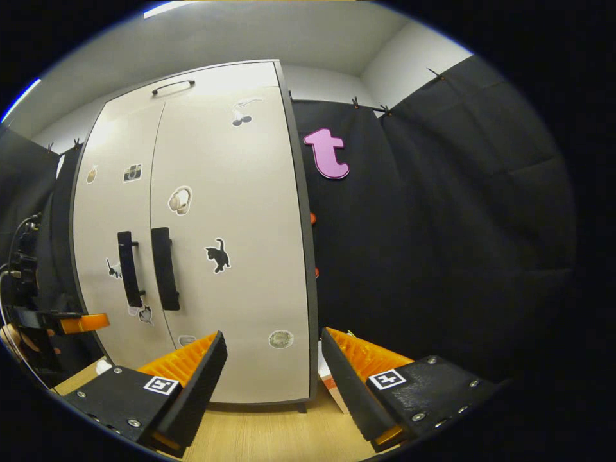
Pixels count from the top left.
So how far is the shoe cabinet @ (236, 212) from point (310, 318)? I get 239 mm.
If I drew a straight line from point (297, 212) to point (163, 323), how long would it be? Straight line: 332 mm.
I want to know how far point (208, 223) is from point (137, 335). About 310 mm, straight-line.
How far from the camera would you say point (408, 179) is? Roughly 905 mm.
